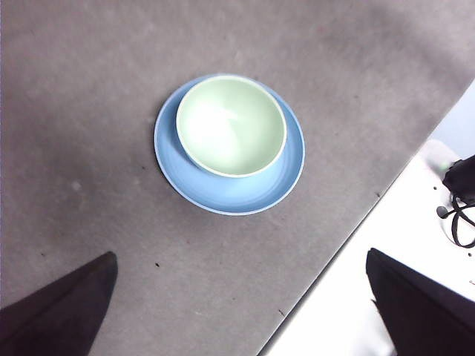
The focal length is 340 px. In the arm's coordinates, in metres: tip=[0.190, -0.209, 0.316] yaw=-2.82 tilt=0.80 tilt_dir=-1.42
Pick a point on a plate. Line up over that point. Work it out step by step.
Plate: at (229, 193)
Spot straight below the gripper: (201, 308)
Offset right in the picture ~ 0.030 m
Offset up in the picture ~ 0.140 m
Picture right, in the arm's axes = (cos(yaw), sin(yaw)) = (cos(-2.82), sin(-2.82)) = (-0.949, -0.316)
Picture up, in the arm's axes = (-sin(yaw), cos(yaw)) = (0.316, -0.949)
Move = offset right * picture right + offset up * picture up = 0.030 * (-0.949, -0.316) + 0.140 * (0.316, -0.949) = (0.016, -0.142) m
New position = tip + move = (0.190, -0.209) + (0.016, -0.142) = (0.206, -0.351) m
Length of the move = sqrt(0.016**2 + (-0.142)**2) = 0.143 m
Lined up to begin with (within 0.02 m)? 0.143 >= 0.02, so no
